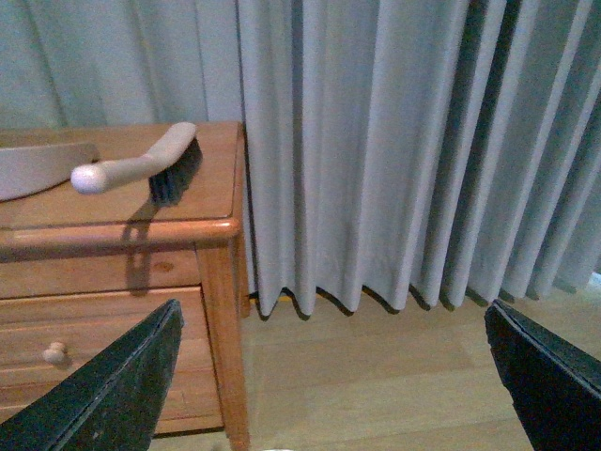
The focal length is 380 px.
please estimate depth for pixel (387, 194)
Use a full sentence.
In this image, the depth of pixel (387, 194) is roughly 35.5 in.

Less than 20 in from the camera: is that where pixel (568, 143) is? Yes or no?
No

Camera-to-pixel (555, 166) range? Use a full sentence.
From where the picture was taken, pixel (555, 166) is about 34.1 in away.

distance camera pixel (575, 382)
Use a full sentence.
Pixel (575, 382) has a depth from the camera of 2.8 in.

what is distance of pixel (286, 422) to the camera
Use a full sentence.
Relative to the camera, pixel (286, 422) sits at a depth of 31.0 in.

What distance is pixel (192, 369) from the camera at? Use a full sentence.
The distance from the camera to pixel (192, 369) is 21.2 in.

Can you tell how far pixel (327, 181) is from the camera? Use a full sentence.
The distance between the lens and pixel (327, 181) is 34.0 in.

